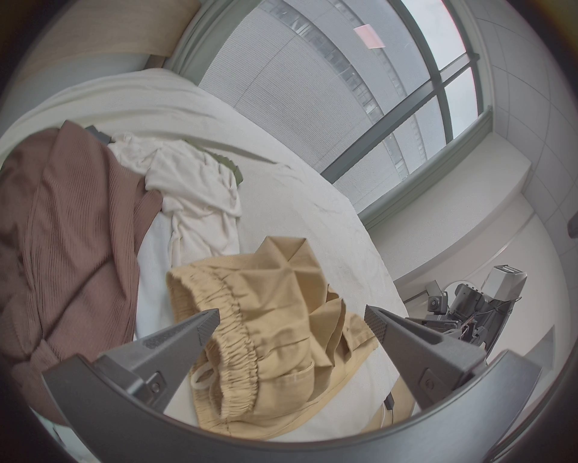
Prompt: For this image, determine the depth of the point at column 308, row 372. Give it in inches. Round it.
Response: 4 inches

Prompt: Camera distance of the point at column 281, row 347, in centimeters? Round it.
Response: 11 centimeters

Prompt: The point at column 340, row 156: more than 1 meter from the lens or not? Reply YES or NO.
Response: YES

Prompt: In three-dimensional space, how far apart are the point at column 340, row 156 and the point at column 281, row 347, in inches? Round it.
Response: 65 inches

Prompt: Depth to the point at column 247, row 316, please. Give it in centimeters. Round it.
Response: 12 centimeters

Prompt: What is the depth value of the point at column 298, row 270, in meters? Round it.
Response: 0.23 meters

